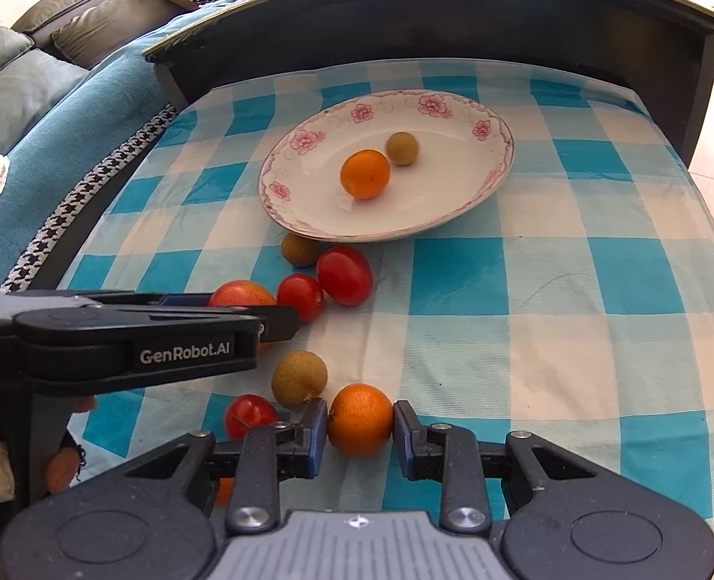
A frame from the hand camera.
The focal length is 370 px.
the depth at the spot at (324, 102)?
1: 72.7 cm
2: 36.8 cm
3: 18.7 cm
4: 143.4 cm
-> 2: 36.8 cm
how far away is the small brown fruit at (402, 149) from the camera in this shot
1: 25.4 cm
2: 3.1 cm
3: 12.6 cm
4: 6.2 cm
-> 1: 25.4 cm
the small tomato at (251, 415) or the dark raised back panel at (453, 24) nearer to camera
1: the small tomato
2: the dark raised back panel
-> 1: the small tomato
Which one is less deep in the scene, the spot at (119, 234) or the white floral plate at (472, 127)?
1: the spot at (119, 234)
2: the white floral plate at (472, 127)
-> 2: the white floral plate at (472, 127)
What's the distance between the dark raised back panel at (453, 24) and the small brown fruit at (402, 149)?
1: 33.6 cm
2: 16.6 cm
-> 2: 16.6 cm
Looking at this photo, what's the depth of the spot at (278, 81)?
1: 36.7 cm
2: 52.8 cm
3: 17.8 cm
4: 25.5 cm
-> 1: 36.7 cm
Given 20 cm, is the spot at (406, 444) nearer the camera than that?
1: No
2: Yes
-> 2: Yes
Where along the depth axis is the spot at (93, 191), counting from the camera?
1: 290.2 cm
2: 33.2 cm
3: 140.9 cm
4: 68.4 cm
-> 2: 33.2 cm
